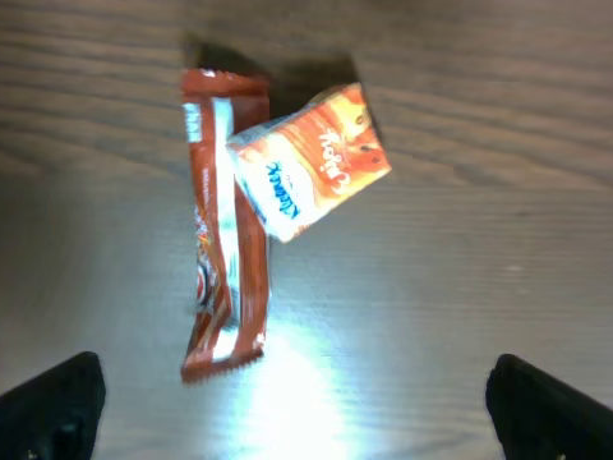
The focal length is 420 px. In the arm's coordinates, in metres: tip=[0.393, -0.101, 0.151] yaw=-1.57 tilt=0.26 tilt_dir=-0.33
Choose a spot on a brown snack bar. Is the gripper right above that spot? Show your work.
Brown snack bar: at (226, 104)
Spot straight below the gripper: (270, 241)
Error right in the image ~ -0.022 m
Error up in the image ~ 0.070 m
Image right, in the arm's axes = (cos(yaw), sin(yaw)) = (cos(-1.57), sin(-1.57)) = (0.001, -1.000)
Image up, in the arm's axes = (-sin(yaw), cos(yaw)) = (1.000, 0.001)
Move = error right * image right + error up * image up = -0.022 * (0.001, -1.000) + 0.070 * (1.000, 0.001) = (0.070, 0.022) m
New position = tip + move = (0.393, -0.101) + (0.070, 0.022) = (0.463, -0.079) m
Distance to move = sqrt(0.070**2 + 0.022**2) = 0.073 m
Lined up (within 0.02 m)? 0.073 >= 0.02, so no
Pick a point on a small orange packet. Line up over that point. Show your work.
Small orange packet: at (308, 157)
Spot straight below the gripper: (270, 241)
Error right in the image ~ 0.018 m
Error up in the image ~ 0.045 m
Image right, in the arm's axes = (cos(yaw), sin(yaw)) = (cos(-1.57), sin(-1.57)) = (0.001, -1.000)
Image up, in the arm's axes = (-sin(yaw), cos(yaw)) = (1.000, 0.001)
Move = error right * image right + error up * image up = 0.018 * (0.001, -1.000) + 0.045 * (1.000, 0.001) = (0.045, -0.018) m
New position = tip + move = (0.393, -0.101) + (0.045, -0.018) = (0.438, -0.119) m
Distance to move = sqrt(0.045**2 + (-0.018)**2) = 0.048 m
Lined up to begin with (within 0.02 m)? 0.048 >= 0.02, so no
